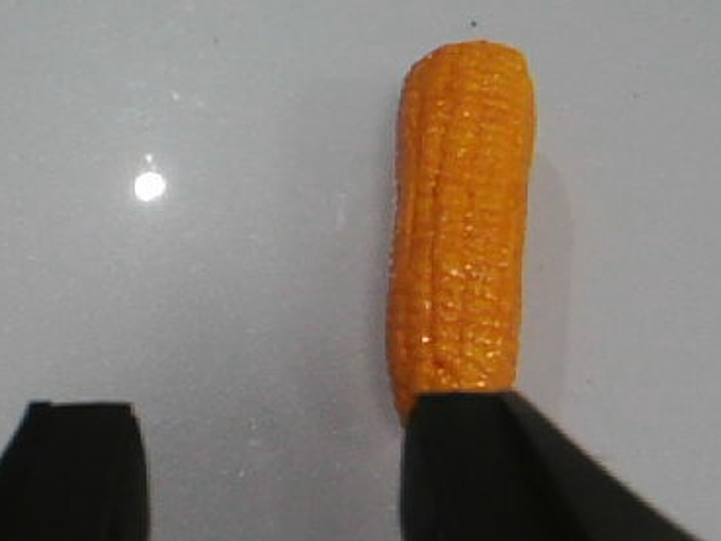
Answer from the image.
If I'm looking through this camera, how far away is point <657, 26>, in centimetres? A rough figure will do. 37
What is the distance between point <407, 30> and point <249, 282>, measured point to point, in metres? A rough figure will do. 0.12
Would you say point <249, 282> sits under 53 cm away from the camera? Yes.
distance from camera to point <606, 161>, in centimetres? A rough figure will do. 34
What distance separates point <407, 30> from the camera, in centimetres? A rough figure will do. 37
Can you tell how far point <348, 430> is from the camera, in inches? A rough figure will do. 12
